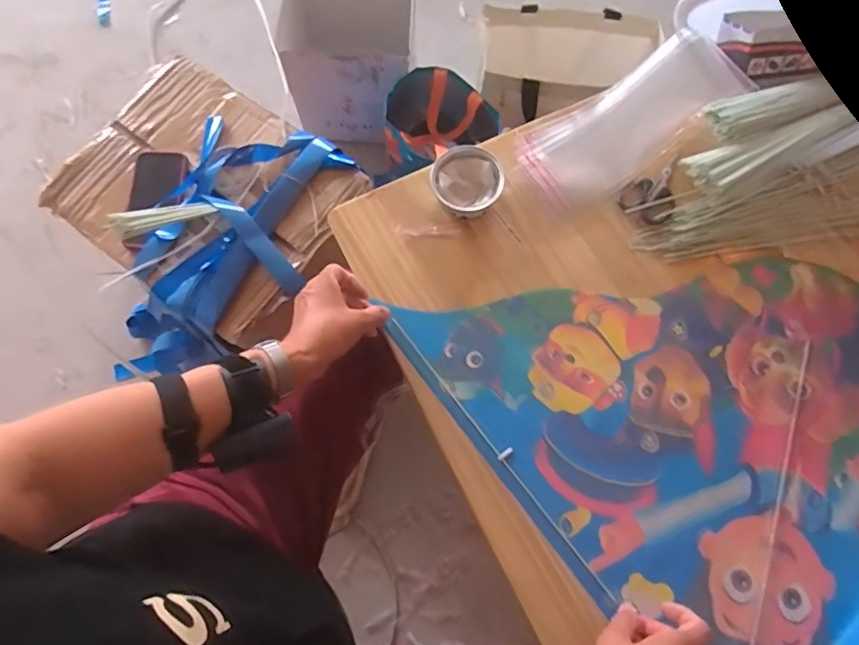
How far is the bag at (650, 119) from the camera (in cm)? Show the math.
Edge pixels: (536, 187), (727, 57)
Actual size ~ 27.6 cm
Apparent size = sqrt((727 - 536)**2 + (187 - 57)**2) = 231 px
Focal length ~ 550 px
Distance = focal length * actual size / apparent size = 550 * 27.6 / 231 = 65.7 cm
